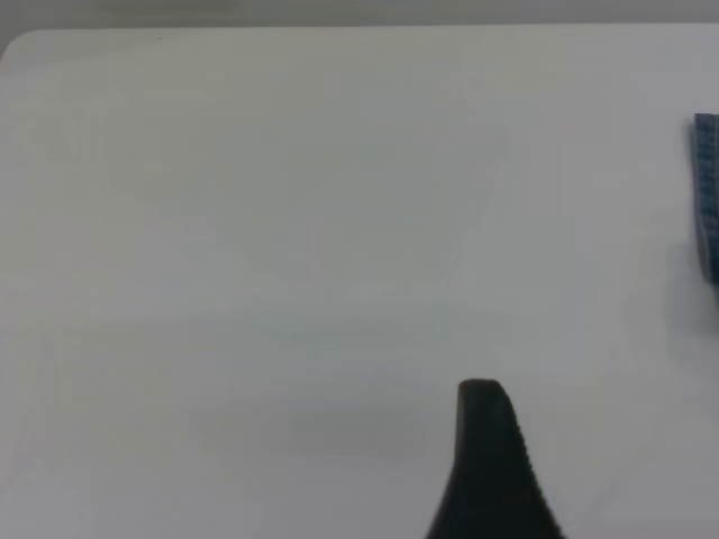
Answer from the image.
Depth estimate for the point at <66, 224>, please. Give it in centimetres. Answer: 56.2 centimeters
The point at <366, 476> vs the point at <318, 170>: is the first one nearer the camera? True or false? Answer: True
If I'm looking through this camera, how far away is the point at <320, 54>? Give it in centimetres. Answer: 69.1 centimeters
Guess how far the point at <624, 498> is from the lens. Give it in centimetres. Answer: 42.2 centimeters
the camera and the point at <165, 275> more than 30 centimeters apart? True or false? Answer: True
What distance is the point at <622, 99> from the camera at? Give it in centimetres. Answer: 63.7 centimeters
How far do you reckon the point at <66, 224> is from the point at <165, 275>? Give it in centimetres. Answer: 10.3 centimeters
